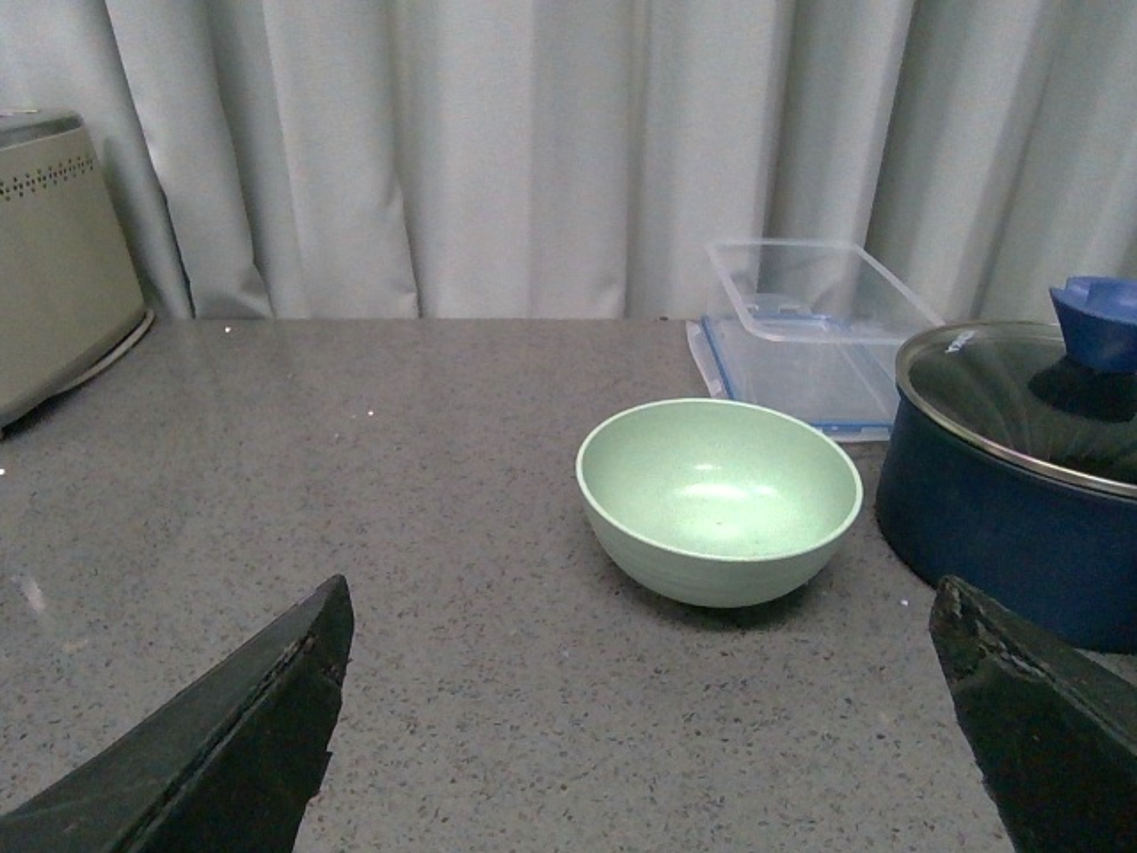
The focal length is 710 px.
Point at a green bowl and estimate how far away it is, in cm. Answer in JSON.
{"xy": [720, 500], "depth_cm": 40.2}
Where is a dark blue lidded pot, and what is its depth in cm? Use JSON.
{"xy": [1022, 482], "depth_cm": 30.0}
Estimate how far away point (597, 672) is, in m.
0.314
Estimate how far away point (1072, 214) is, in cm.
62.0
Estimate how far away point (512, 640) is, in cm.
33.1
